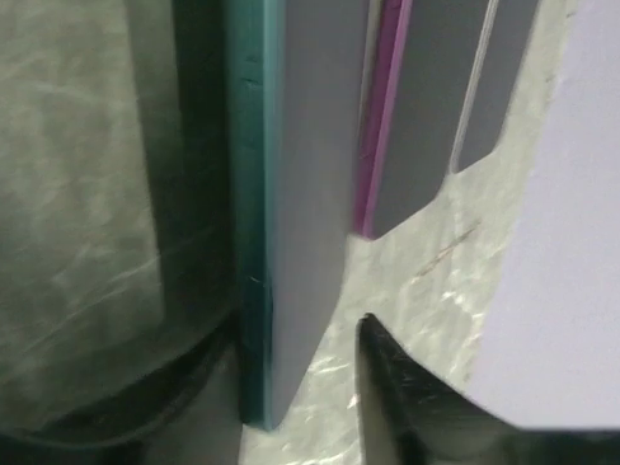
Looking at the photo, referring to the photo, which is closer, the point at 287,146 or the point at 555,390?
the point at 287,146

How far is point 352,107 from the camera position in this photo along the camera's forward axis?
0.513 feet

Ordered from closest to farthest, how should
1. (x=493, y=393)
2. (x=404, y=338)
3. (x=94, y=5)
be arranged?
(x=94, y=5), (x=404, y=338), (x=493, y=393)

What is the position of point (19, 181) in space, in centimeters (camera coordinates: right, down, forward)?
(-4.5, -0.8, 8.7)

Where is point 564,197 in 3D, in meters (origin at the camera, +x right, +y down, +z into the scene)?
(0.209, -0.029, 0.442)

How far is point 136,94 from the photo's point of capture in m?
0.101

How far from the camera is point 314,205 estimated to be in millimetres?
135

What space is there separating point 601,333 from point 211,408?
0.470m

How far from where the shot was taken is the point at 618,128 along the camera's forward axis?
1.323 ft

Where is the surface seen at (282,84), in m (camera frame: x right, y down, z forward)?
(-0.005, -0.026, 0.099)

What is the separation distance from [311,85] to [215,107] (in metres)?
0.021

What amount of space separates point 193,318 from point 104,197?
4.5cm

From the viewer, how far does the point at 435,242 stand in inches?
11.49

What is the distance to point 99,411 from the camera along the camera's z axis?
7.9cm

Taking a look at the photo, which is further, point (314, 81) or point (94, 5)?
point (314, 81)

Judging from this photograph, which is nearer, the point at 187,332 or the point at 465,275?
the point at 187,332

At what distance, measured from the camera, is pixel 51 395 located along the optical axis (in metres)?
0.107

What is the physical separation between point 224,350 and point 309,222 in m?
0.038

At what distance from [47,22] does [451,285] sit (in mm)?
309

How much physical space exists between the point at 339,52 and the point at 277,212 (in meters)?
0.049

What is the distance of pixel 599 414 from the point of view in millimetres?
490

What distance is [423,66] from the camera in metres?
0.182

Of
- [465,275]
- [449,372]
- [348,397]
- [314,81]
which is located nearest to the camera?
[314,81]
